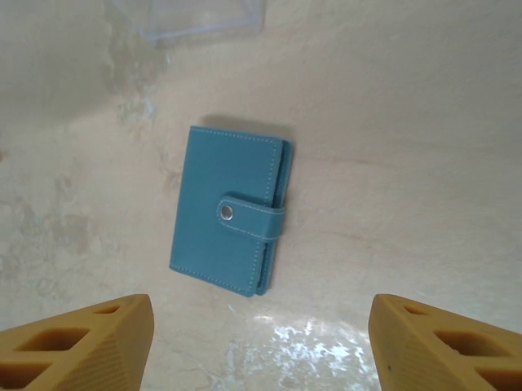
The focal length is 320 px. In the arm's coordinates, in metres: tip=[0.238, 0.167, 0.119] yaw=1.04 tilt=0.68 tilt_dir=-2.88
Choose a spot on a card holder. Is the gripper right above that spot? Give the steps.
Card holder: pixel (229, 210)
Going straight down, the gripper lands at: (355, 249)
Error right in the image ≈ -0.075 m
Error up in the image ≈ 0.021 m
Image right, in the arm's axes = (cos(yaw), sin(yaw)) = (cos(1.04), sin(1.04)) = (0.506, 0.862)
Image up, in the arm's axes = (-sin(yaw), cos(yaw)) = (-0.862, 0.506)
Move = error right × image right + error up × image up = -0.075 × (0.506, 0.862) + 0.021 × (-0.862, 0.506) = (-0.056, -0.054) m
Goal = tip + move = (0.238, 0.167) + (-0.056, -0.054) = (0.182, 0.113) m
Length of the move = √((-0.056)² + (-0.054)²) = 0.078 m
Lined up (within 0.02 m)? 0.078 ≥ 0.02, so no
